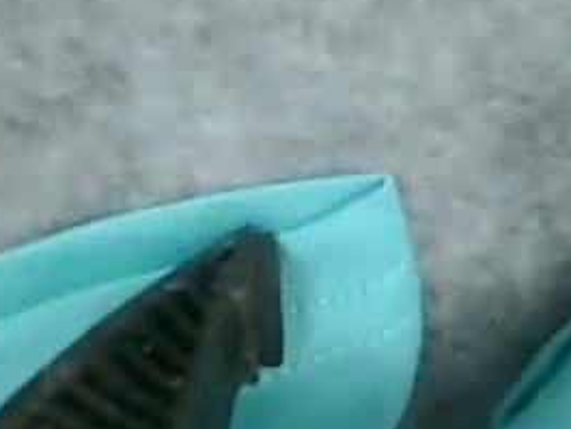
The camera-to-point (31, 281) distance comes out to 13.0cm.
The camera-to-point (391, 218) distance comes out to 13.2cm.
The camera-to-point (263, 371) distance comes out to 13.7cm.
